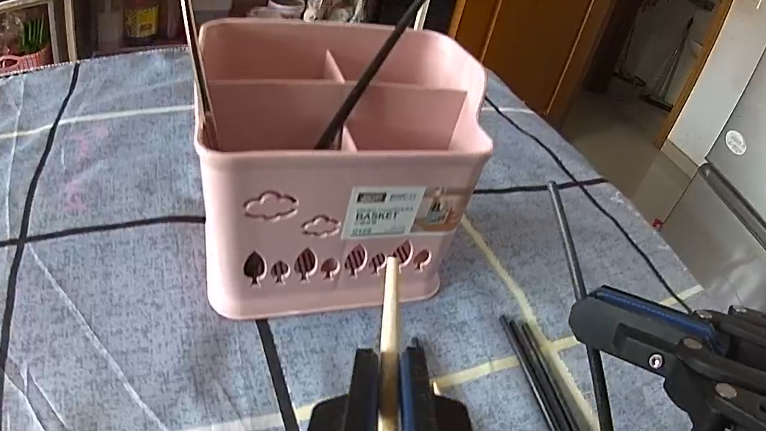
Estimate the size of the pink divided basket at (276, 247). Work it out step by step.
Physical span: about 17.1 cm
Edge pixels: (333, 23), (358, 307)
Span in the image = sqrt((358 - 333)^2 + (307 - 23)^2) = 285 px
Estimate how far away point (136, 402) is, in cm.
19.4
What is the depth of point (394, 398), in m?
0.12
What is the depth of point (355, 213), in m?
0.22
